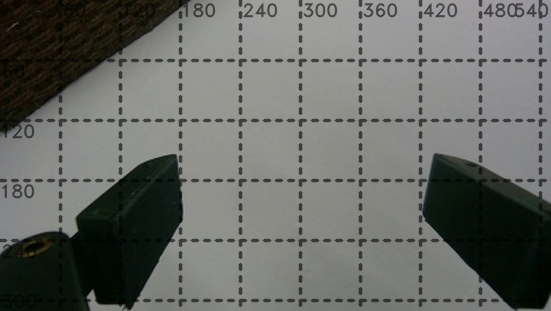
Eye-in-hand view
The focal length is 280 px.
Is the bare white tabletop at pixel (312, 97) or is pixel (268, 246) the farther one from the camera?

The bare white tabletop at pixel (312, 97).

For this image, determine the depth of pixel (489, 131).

Roughly 19.5 centimetres.

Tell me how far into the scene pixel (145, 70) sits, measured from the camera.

Roughly 29.7 centimetres.

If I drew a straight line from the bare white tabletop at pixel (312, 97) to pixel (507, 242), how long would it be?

Roughly 18.7 centimetres.

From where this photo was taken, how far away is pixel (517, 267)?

Roughly 6.3 centimetres.

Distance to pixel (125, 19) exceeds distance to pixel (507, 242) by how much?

Roughly 24.7 centimetres.

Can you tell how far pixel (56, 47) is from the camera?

Roughly 27.8 centimetres.

